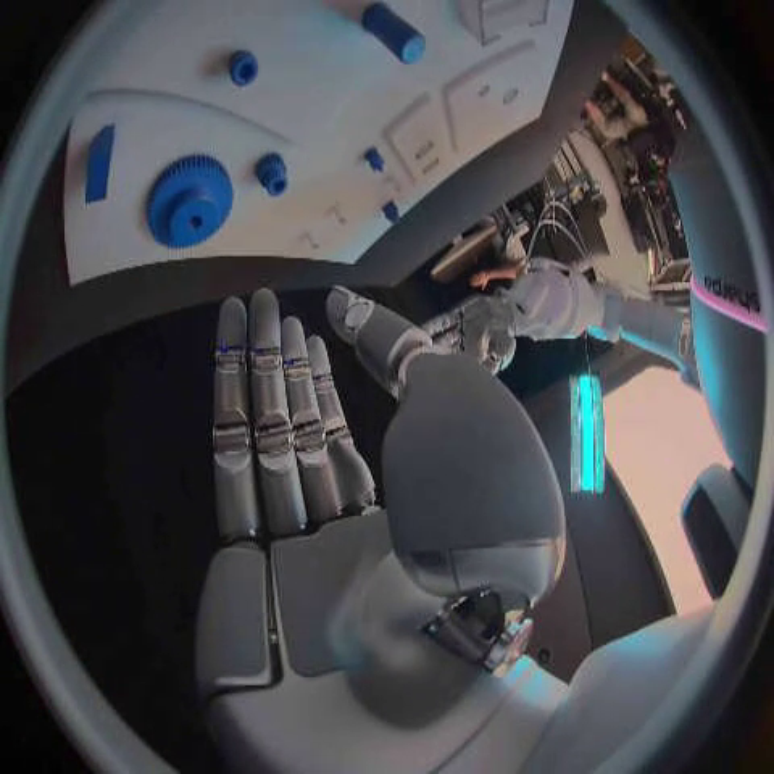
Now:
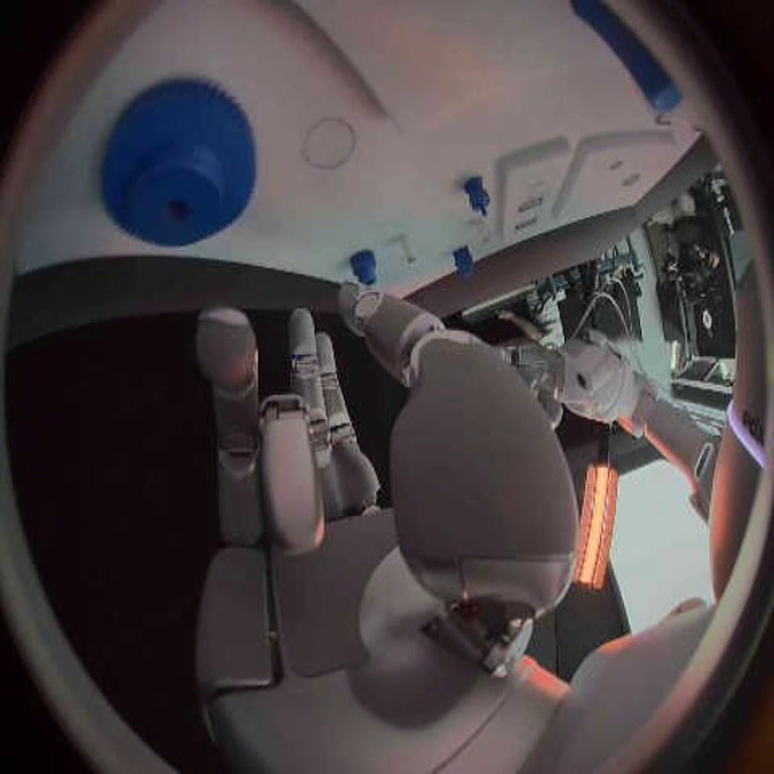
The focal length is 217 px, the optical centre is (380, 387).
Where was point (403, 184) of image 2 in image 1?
[320, 172]
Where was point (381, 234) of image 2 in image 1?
[318, 212]
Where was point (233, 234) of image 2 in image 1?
[218, 235]
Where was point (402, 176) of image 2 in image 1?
[317, 168]
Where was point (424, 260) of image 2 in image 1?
[360, 221]
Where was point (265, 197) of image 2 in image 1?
[235, 207]
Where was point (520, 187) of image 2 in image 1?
[407, 141]
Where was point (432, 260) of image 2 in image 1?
[362, 218]
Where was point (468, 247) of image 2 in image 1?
[393, 201]
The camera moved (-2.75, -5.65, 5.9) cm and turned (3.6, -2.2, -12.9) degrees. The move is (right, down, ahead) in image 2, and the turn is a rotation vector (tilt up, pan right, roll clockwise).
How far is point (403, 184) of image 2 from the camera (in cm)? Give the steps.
Same point in image 1: (320, 172)
Lens distortion: too large to triangulate
Depth ~ 10.8 cm
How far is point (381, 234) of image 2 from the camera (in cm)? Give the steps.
Same point in image 1: (318, 212)
Lens distortion: too large to triangulate
Depth ~ 15.3 cm
